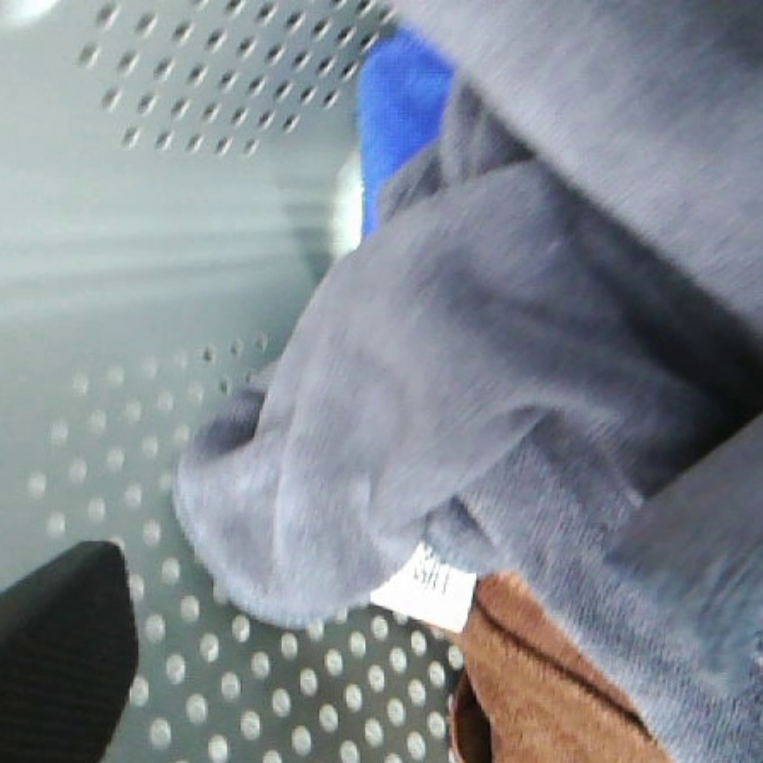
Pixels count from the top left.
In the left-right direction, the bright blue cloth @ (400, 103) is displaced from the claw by 12 mm to the left.
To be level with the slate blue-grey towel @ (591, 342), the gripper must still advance 51 mm.
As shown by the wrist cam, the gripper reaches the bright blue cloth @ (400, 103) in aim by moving up.
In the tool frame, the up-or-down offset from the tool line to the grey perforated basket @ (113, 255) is 17 mm up.
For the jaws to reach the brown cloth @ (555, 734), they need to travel 28 mm to the right, 93 mm down and 70 mm forward.
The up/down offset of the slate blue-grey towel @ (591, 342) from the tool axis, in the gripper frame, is 21 mm up.
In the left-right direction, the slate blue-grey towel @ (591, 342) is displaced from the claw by 28 mm to the right.
